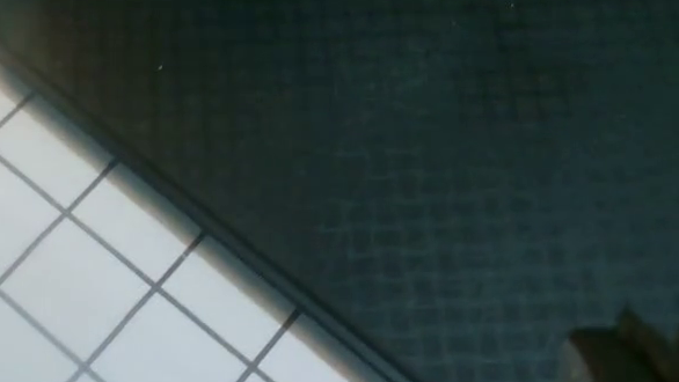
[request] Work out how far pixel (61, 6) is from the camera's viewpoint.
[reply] 16.7 inches
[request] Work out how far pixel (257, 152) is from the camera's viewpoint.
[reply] 16.1 inches
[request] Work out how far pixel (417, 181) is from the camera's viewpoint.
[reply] 16.2 inches
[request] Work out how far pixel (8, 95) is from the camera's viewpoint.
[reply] 16.3 inches
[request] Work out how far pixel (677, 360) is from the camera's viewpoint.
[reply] 4.7 inches
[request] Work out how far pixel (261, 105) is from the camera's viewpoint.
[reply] 16.4 inches
